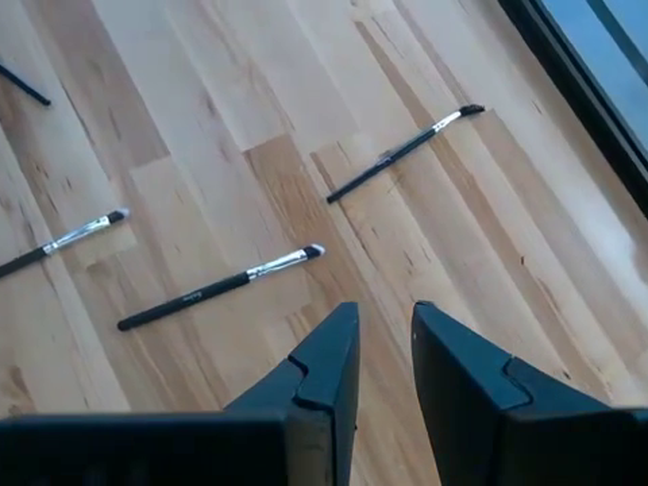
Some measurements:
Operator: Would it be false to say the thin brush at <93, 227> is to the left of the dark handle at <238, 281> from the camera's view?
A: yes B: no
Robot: B
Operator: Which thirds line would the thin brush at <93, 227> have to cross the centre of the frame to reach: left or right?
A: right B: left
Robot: A
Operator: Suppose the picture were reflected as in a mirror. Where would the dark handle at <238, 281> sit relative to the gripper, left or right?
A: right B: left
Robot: A
